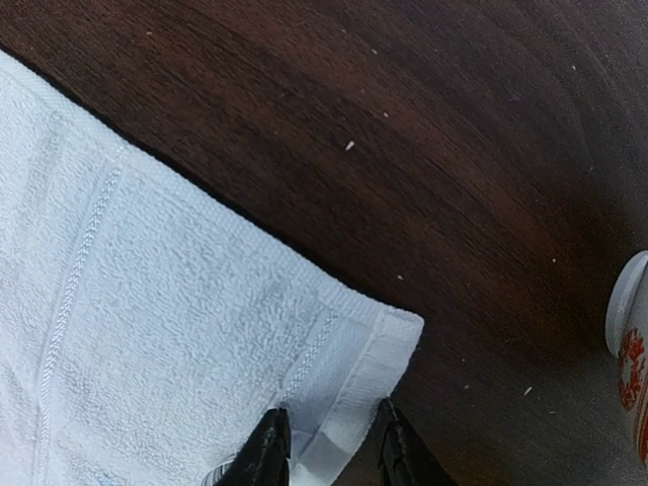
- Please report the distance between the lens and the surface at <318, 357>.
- 92mm
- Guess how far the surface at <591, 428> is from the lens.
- 116mm
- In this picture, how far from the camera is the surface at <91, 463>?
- 87mm
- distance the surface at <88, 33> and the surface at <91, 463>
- 146mm
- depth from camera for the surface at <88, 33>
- 72mm
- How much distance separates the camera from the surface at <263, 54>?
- 80mm
